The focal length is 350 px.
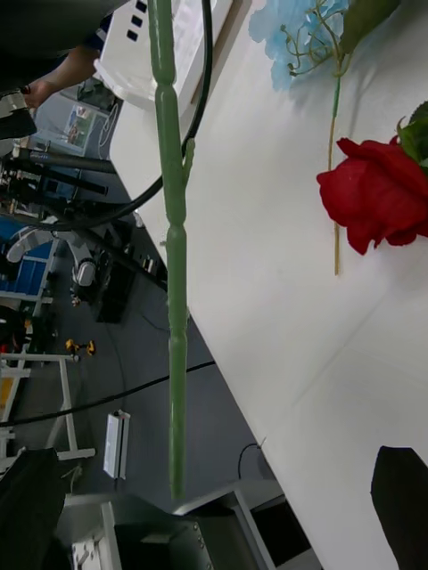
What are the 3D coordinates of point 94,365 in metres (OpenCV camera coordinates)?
(-1.000, 0.690, 3.034)

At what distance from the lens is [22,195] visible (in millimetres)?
1184

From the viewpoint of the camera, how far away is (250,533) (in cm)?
54.4

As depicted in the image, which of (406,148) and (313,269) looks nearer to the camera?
(406,148)

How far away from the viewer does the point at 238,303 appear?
1.357 ft

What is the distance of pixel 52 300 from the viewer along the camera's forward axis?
4.632 m

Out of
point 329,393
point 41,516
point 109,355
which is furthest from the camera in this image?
point 109,355

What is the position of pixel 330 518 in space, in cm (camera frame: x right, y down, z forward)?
(9.8, 18.8, 28.0)

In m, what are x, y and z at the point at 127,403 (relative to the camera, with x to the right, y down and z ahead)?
(-0.557, 0.807, 2.392)

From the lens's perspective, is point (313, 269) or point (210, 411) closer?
point (313, 269)

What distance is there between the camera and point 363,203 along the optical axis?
0.225m

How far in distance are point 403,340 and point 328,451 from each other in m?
0.113

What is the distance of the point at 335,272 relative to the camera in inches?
12.21

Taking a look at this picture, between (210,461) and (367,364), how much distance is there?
155.1cm

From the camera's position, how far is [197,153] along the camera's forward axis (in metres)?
0.549

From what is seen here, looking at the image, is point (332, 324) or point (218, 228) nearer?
point (332, 324)

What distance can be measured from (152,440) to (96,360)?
118.6cm

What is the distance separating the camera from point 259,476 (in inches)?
54.02

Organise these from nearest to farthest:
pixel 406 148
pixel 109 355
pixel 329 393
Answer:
pixel 406 148, pixel 329 393, pixel 109 355

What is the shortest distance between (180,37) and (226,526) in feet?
2.769

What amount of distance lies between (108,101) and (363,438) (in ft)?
14.133

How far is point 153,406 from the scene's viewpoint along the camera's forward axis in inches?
82.79

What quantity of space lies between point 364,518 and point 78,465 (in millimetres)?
2948
